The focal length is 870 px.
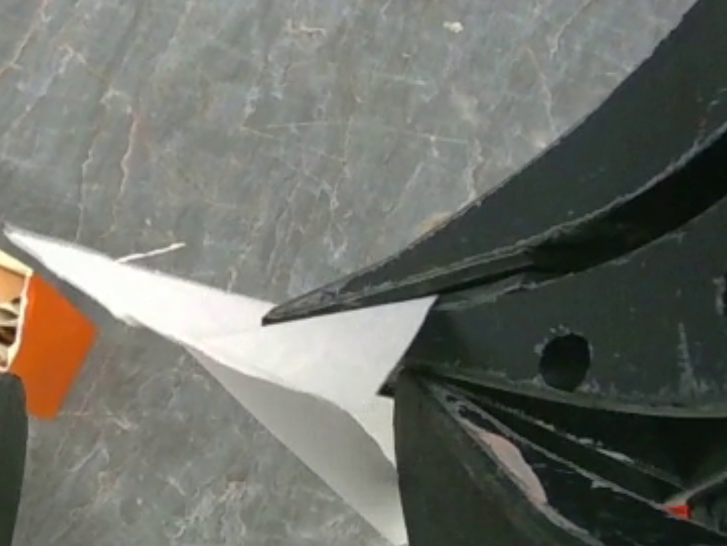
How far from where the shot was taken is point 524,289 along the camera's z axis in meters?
0.128

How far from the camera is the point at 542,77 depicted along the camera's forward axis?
51.5 cm

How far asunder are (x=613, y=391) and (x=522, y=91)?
42.3 centimetres

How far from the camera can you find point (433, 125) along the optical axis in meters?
0.501

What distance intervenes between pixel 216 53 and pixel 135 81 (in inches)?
1.95

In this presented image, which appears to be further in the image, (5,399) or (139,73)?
(139,73)

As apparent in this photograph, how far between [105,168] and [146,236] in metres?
0.047

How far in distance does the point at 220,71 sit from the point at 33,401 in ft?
0.708

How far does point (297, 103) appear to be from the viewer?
0.497m

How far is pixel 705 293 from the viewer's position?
95 millimetres

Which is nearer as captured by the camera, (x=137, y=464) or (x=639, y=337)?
(x=639, y=337)

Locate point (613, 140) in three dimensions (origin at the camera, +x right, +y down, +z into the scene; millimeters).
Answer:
(31, -17, 117)

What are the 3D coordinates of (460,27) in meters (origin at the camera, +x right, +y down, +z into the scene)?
(0.053, -0.141, 0.519)

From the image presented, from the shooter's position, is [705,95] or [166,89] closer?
[705,95]

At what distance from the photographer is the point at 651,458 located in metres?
0.148

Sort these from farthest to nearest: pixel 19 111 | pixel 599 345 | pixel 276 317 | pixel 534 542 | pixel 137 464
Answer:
pixel 19 111
pixel 137 464
pixel 276 317
pixel 599 345
pixel 534 542

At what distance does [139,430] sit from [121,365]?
36mm

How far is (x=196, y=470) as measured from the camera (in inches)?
17.26

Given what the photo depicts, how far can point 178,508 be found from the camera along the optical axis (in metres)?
0.432

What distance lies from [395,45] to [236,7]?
0.314 ft

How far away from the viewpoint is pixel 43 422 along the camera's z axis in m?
0.436

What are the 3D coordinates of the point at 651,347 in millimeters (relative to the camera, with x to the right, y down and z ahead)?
(31, 8, 103)

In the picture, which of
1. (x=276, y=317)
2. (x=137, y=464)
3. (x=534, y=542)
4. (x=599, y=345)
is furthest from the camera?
(x=137, y=464)
